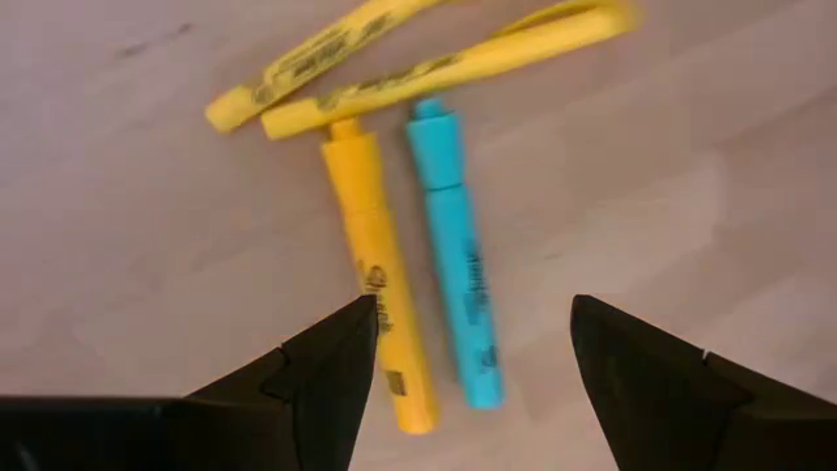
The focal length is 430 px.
**In the wrist camera's frame, what's the left/right, up/down and forward/back translation from the yellow marker at 353,155 to the blue marker at 434,126?
[A] 26 millimeters left, then 11 millimeters up, then 6 millimeters forward [B] 26 millimeters right, then 11 millimeters up, then 6 millimeters forward**
B

**Quick check: is the blue marker at 434,126 more than 42 millimeters wide?
[A] No [B] Yes**
A

